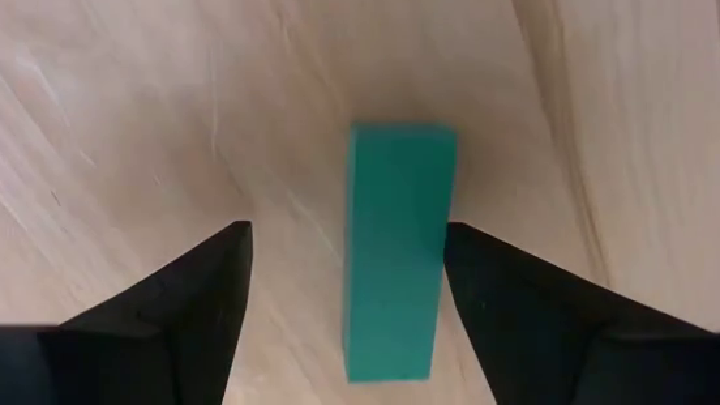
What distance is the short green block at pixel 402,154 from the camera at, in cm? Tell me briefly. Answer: Estimated at 10.2 centimetres.
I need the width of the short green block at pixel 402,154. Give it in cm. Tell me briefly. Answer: Around 2.5 centimetres across.
